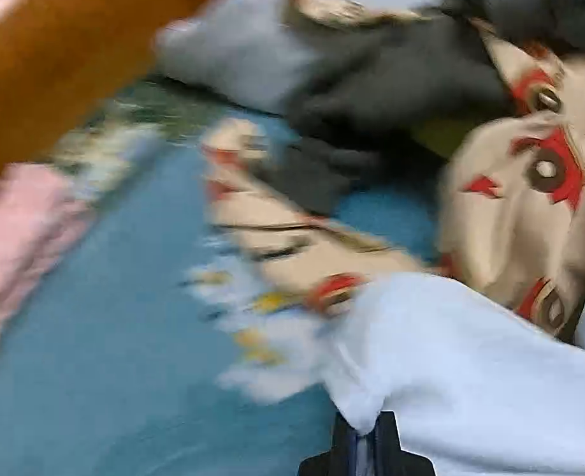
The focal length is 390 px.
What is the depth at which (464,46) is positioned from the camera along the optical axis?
24.7cm

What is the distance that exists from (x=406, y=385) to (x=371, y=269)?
158mm

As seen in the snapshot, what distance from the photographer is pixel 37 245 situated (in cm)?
46.2

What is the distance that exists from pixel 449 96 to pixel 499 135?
0.06 m

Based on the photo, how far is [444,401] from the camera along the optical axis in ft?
0.36

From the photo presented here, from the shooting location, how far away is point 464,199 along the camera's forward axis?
0.21m

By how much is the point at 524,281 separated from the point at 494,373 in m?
0.09

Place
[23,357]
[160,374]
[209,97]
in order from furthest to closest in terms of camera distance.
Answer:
[209,97] > [23,357] > [160,374]

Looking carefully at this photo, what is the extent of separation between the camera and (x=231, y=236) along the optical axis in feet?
1.22

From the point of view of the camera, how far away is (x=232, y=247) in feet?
1.18

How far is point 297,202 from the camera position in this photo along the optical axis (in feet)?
1.14

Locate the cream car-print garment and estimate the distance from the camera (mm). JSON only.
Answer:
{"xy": [526, 203], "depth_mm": 184}

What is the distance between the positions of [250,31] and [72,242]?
1.233 feet

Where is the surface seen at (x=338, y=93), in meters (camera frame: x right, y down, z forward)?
(0.037, -0.134, 0.342)

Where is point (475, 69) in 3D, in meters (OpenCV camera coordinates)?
(0.113, -0.119, 0.224)

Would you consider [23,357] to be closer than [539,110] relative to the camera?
No

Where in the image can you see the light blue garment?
(552, 414)

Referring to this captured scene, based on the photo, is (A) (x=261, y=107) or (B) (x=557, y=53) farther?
(A) (x=261, y=107)

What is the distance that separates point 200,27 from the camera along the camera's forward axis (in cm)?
57.6
